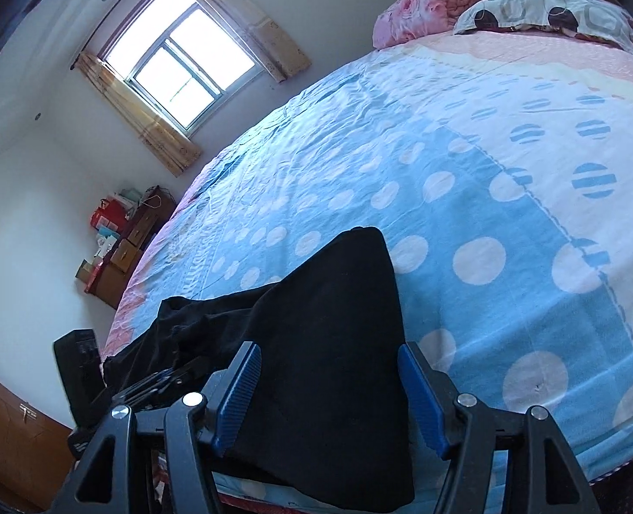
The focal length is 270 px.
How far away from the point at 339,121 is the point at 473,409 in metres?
0.50

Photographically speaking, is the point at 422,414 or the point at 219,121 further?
the point at 219,121

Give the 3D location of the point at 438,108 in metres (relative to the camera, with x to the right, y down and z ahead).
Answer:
(0.150, -0.189, 0.272)

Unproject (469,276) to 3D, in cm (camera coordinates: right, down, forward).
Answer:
(8.1, 0.9, 12.4)

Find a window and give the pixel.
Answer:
(182, 64)

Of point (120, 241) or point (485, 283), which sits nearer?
point (485, 283)

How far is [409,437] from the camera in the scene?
3.95 inches

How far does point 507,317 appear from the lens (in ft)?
0.31

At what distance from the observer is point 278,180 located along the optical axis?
44.2cm

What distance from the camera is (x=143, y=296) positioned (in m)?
0.61

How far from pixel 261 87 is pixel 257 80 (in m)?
0.08

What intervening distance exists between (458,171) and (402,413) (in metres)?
0.16

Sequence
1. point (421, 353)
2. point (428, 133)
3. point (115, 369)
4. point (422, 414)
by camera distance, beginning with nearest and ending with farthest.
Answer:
point (422, 414), point (421, 353), point (428, 133), point (115, 369)

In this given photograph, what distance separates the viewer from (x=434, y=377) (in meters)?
0.08

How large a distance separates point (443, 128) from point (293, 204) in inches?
8.03

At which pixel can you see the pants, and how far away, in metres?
[333,324], 0.144 metres

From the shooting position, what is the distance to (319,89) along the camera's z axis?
3.063 ft

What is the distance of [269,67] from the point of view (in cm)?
167.0

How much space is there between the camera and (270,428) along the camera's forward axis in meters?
0.13
